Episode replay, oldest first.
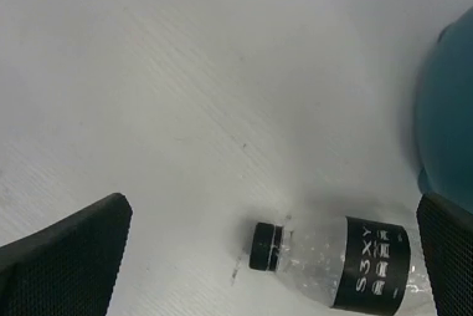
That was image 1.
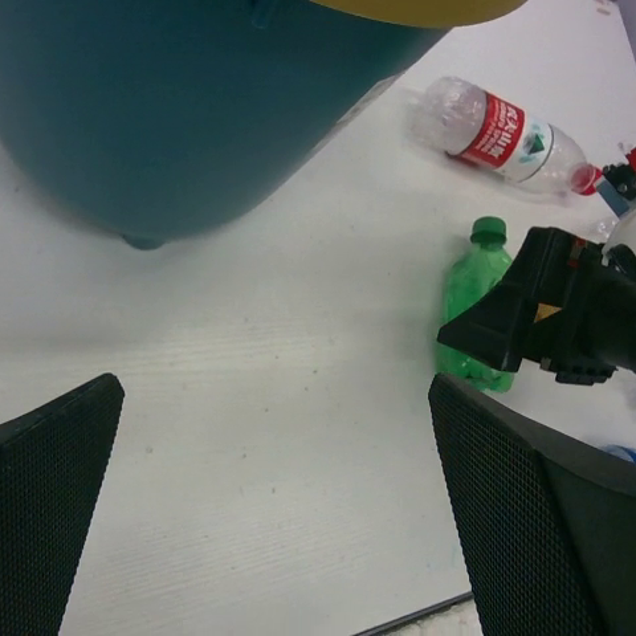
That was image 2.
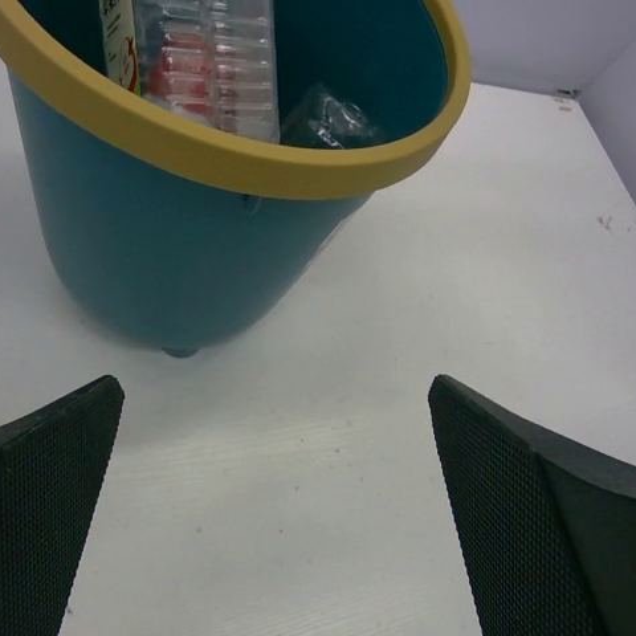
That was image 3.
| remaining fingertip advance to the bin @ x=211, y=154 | 9.3 centimeters |
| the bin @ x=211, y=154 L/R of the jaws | Left |
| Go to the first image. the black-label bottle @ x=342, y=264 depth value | 31.2 centimeters |
